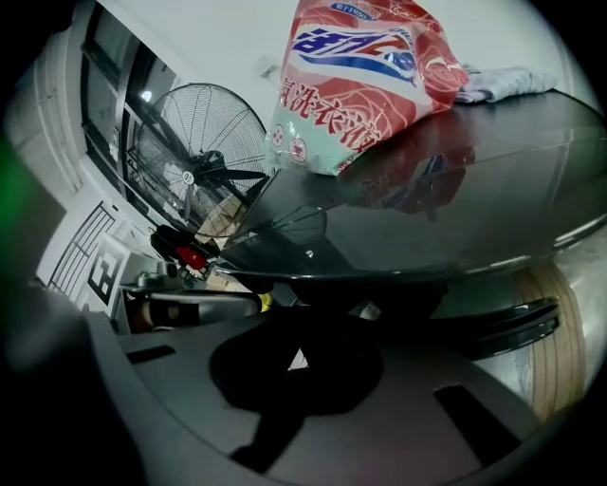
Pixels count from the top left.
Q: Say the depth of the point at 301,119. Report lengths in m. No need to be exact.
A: About 0.10 m
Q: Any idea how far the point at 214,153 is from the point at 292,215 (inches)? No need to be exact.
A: About 26 in
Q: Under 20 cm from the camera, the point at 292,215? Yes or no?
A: Yes
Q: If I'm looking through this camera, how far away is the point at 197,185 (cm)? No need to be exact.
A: About 58 cm
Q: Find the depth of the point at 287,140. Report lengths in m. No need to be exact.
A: About 0.12 m
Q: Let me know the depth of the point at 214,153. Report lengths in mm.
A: About 534 mm
